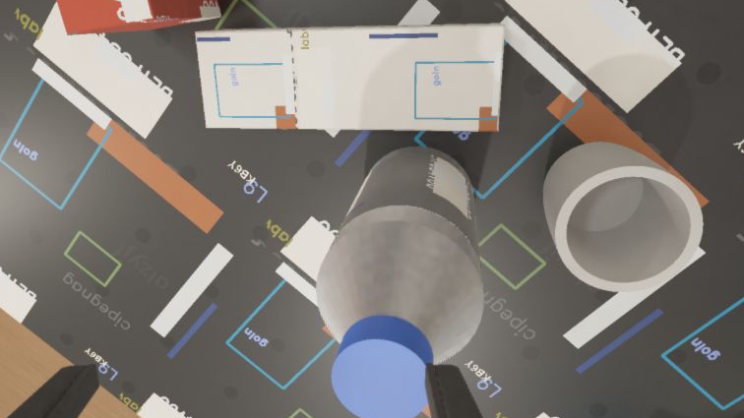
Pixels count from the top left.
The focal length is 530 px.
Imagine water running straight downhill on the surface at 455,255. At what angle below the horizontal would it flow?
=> 59 deg
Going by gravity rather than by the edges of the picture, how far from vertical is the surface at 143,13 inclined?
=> 90 deg
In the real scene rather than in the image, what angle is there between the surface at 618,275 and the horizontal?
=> 90 deg
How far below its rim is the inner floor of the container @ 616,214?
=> 0.05 m
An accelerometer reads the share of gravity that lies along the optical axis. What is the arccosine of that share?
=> 22 deg
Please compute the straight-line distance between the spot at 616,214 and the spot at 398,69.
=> 0.14 m
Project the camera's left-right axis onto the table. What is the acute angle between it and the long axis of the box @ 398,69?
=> 1 deg
